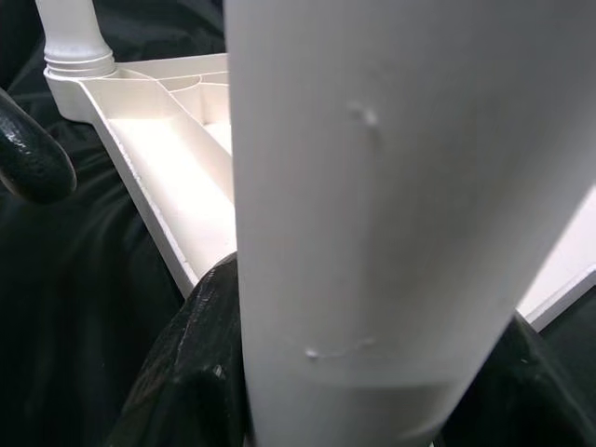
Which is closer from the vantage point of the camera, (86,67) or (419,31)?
(419,31)

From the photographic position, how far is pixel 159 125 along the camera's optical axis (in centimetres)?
32.0

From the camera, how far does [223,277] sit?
2.72 inches

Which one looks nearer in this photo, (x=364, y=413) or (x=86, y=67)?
(x=364, y=413)

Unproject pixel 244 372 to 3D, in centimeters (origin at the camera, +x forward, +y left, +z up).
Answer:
(6.2, 0.9, -2.6)

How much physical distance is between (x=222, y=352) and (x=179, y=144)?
0.27 m

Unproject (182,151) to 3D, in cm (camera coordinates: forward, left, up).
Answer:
(29.3, 8.9, 5.2)

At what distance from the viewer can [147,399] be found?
0.179ft

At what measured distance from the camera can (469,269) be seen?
0.06 m

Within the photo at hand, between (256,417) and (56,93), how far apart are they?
0.35m

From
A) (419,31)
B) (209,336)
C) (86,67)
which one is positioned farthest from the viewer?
(86,67)

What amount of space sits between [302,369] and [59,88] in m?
0.35

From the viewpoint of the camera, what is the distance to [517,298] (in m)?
0.06

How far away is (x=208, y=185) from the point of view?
0.26 metres

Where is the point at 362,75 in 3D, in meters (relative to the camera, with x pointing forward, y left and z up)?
(0.042, -0.007, 0.016)

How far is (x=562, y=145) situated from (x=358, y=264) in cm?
3.0

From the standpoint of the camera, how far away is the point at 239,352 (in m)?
0.06

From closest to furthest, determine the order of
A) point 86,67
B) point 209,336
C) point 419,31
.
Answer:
point 419,31 → point 209,336 → point 86,67

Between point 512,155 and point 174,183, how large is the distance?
0.24 m

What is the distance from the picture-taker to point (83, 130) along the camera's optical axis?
12.19 inches

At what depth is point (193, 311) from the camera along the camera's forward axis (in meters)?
0.06
